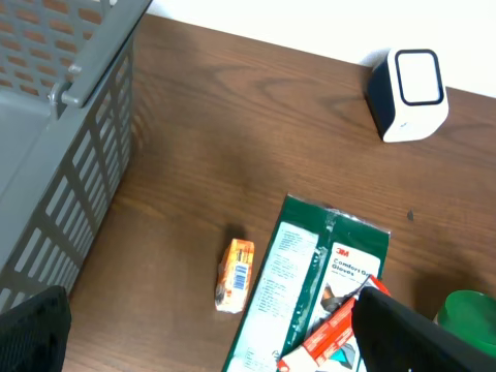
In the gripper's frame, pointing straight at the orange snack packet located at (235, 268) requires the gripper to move down.
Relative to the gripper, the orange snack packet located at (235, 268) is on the right.
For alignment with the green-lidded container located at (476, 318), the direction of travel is right.
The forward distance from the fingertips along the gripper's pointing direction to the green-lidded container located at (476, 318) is 0.177 metres.
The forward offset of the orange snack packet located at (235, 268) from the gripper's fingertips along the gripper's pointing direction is 0.217 metres.
